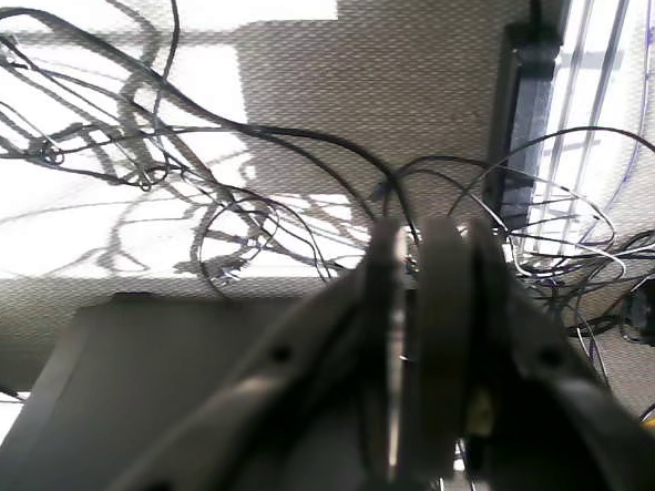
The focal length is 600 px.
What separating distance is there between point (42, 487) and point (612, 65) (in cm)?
67.0

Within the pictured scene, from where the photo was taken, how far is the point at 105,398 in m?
0.692

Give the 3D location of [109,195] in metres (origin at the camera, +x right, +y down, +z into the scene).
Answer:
(-0.251, -0.056, 0.767)

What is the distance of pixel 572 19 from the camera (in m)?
0.534

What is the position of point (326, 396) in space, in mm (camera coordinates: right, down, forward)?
(0, 21, 85)

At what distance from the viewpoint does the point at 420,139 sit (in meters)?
0.679

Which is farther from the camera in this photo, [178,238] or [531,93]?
[178,238]

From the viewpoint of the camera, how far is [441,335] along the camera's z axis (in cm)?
9.2

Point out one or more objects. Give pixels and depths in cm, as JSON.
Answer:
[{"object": "cabled floor", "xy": [319, 67], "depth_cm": 64.4}]

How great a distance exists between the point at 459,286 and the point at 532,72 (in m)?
0.520

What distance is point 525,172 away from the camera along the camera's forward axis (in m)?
0.623

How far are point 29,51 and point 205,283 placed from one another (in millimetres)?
325

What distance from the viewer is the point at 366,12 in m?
0.604

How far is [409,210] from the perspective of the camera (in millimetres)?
724

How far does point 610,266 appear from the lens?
77.4 centimetres

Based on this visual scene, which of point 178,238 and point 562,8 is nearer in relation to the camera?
point 562,8

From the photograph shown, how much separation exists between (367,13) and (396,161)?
162mm
